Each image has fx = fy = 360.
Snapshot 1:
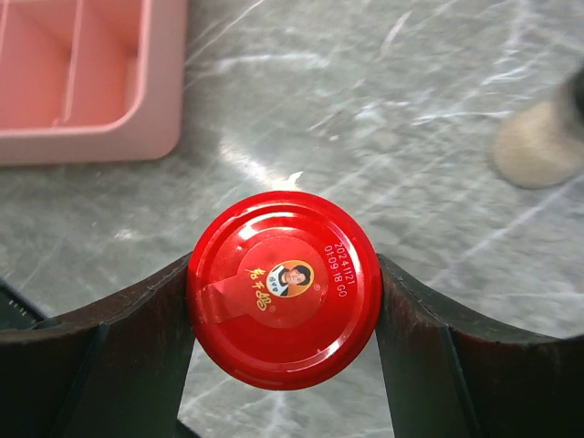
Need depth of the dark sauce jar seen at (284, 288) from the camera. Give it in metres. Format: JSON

{"value_m": 0.116}

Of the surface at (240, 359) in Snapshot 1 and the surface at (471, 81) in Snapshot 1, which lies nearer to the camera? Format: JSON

{"value": "surface at (240, 359) in Snapshot 1"}

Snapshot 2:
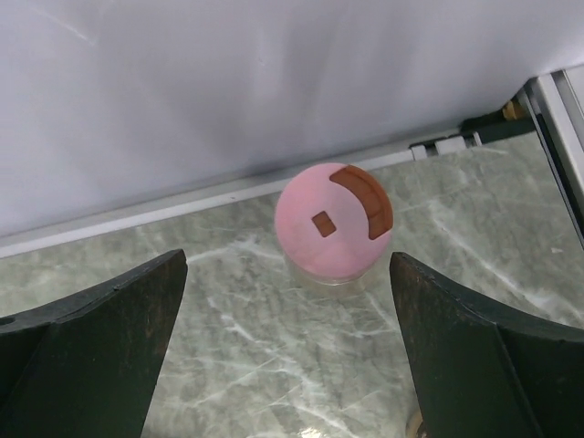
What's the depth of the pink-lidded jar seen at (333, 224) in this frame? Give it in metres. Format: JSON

{"value_m": 0.140}

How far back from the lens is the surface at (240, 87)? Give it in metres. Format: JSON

{"value_m": 0.186}

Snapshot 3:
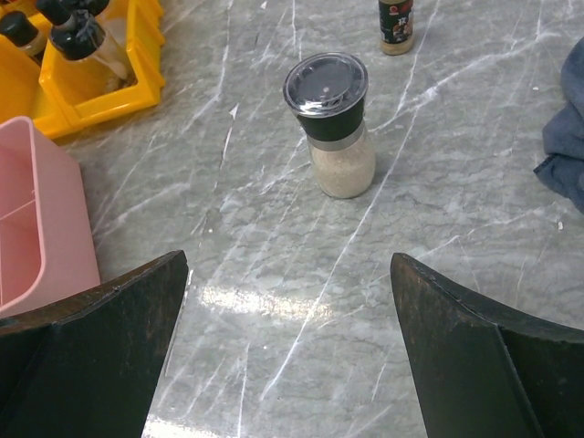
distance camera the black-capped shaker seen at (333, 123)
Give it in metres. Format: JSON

{"value_m": 0.258}

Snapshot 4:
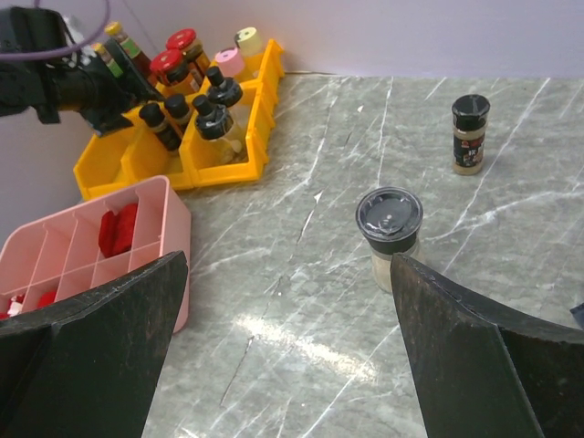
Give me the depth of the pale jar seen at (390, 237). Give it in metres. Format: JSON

{"value_m": 0.325}

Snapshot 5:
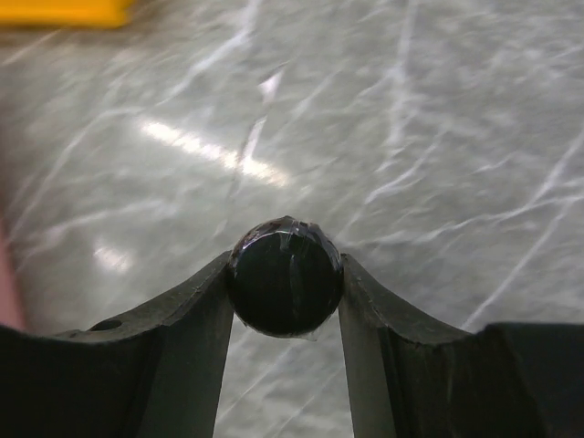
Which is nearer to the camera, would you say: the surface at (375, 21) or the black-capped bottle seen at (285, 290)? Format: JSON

{"value": "black-capped bottle seen at (285, 290)"}

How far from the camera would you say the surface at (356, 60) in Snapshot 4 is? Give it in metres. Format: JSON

{"value_m": 0.675}

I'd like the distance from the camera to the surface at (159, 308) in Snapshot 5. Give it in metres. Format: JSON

{"value_m": 0.086}

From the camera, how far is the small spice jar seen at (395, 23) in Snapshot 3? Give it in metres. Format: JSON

{"value_m": 0.389}

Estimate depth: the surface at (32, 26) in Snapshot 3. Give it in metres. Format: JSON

{"value_m": 0.477}

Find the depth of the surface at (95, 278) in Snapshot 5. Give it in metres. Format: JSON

{"value_m": 0.258}

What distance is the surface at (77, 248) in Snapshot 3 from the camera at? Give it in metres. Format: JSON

{"value_m": 0.370}

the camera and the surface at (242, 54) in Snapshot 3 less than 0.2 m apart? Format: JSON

{"value": false}

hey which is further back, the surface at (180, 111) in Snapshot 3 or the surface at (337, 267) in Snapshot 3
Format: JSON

{"value": "surface at (180, 111) in Snapshot 3"}

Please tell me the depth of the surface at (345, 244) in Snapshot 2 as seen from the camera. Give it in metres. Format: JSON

{"value_m": 0.138}

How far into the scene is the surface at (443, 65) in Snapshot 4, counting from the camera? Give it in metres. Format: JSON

{"value_m": 0.606}

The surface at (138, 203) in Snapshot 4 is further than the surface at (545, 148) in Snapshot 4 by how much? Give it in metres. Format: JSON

{"value_m": 0.099}

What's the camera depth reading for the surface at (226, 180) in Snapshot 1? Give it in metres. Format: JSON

{"value_m": 0.304}

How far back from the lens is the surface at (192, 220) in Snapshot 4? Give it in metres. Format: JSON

{"value_m": 0.601}

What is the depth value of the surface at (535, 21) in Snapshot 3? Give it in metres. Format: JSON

{"value_m": 0.400}

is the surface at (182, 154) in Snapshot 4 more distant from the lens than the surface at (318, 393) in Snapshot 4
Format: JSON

{"value": true}

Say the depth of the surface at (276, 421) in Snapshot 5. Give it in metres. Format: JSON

{"value_m": 0.251}

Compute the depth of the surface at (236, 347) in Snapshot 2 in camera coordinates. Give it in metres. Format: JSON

{"value_m": 0.238}

